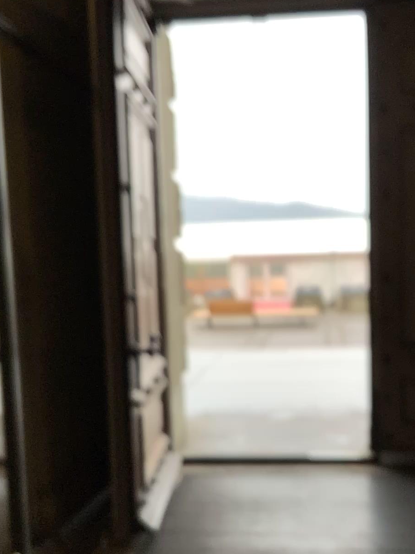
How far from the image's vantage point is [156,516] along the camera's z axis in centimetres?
399

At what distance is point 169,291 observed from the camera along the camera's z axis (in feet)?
16.1

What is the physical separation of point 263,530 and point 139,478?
71cm

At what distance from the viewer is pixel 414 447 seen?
4.71 meters

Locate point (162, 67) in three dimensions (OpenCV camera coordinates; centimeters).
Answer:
(-28, -132, 488)

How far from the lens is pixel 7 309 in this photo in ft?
9.69

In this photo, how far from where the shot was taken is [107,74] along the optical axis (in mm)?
3511

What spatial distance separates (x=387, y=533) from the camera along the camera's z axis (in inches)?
141

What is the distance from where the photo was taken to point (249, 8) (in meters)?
4.68

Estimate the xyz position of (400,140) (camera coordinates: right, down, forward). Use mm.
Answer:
(1215, -858, 4727)

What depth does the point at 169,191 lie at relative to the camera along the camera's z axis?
4880 millimetres

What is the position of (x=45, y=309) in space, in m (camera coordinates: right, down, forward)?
(-0.85, 0.17, 3.98)

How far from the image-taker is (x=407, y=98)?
4762 millimetres
